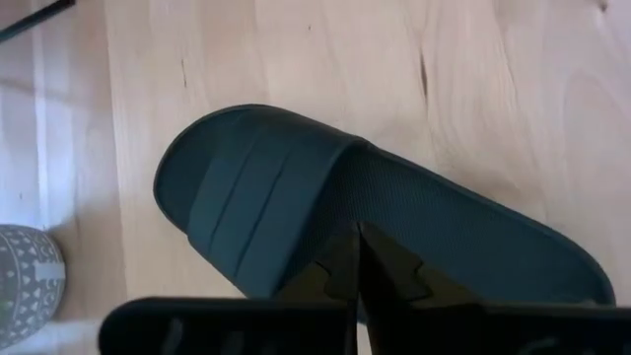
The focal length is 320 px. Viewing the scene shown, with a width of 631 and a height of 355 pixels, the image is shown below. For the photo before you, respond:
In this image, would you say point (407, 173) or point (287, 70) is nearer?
point (407, 173)

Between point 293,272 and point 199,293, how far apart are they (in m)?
0.12

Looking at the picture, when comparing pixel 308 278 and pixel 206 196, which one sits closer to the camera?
pixel 308 278

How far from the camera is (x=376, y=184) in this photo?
0.15 metres

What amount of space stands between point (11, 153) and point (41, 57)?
0.09 metres

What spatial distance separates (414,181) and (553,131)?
0.258 ft

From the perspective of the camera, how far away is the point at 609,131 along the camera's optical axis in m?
0.15

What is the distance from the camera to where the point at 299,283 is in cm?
6.4

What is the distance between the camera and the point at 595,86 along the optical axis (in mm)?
157

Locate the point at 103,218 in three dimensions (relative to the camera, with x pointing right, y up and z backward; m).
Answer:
(-0.165, -0.029, -0.242)

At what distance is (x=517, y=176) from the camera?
163 millimetres

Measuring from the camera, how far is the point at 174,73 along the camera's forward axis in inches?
9.21

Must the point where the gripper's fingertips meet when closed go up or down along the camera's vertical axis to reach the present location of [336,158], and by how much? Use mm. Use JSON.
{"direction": "up", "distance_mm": 28}

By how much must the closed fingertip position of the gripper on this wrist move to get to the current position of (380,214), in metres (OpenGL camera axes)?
(0.018, 0.004, -0.039)

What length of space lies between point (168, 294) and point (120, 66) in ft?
0.59

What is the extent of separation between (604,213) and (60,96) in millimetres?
384

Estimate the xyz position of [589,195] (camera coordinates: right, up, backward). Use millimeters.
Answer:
(132, -7, -153)

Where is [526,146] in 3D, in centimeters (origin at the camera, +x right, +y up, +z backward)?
(10.8, 1.8, -16.3)

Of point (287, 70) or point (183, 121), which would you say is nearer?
point (287, 70)

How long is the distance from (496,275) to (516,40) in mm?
123

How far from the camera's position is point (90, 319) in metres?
0.24

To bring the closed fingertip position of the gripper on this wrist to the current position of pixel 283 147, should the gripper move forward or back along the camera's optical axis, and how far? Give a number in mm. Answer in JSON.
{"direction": "forward", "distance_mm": 32}

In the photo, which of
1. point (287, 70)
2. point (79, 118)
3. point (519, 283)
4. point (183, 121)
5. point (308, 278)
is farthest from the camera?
point (79, 118)

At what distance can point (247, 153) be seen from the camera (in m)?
0.14

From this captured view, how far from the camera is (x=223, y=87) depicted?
0.22 m

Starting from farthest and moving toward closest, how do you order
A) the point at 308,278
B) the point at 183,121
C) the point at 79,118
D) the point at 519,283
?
the point at 79,118
the point at 183,121
the point at 519,283
the point at 308,278

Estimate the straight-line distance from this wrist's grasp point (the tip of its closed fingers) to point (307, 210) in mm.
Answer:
25
